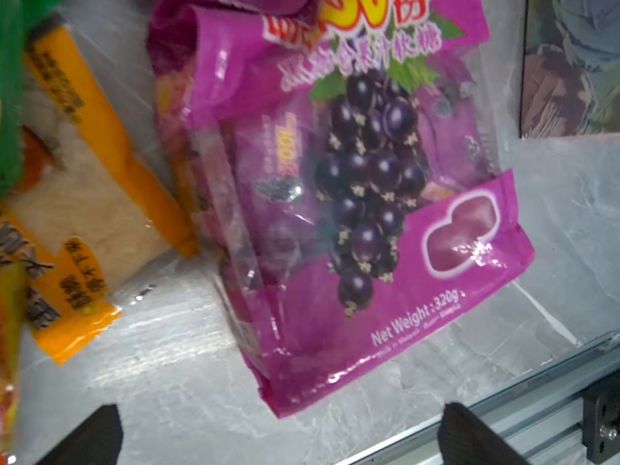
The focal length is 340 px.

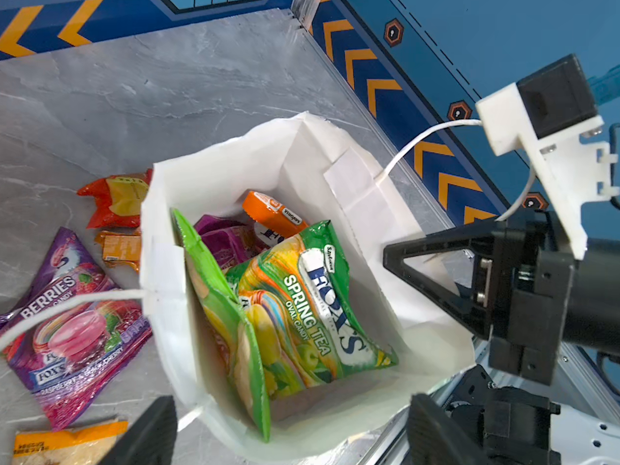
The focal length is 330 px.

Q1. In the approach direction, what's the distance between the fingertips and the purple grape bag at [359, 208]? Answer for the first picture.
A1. roughly 2.0 inches

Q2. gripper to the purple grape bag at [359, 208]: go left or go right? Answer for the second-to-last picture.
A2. right

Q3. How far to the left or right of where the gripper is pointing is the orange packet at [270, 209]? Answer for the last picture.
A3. 0.7 inches to the left

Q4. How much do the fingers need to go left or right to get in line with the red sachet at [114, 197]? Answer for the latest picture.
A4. 8.7 inches to the left

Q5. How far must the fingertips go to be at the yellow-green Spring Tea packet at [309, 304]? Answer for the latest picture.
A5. roughly 6.8 inches

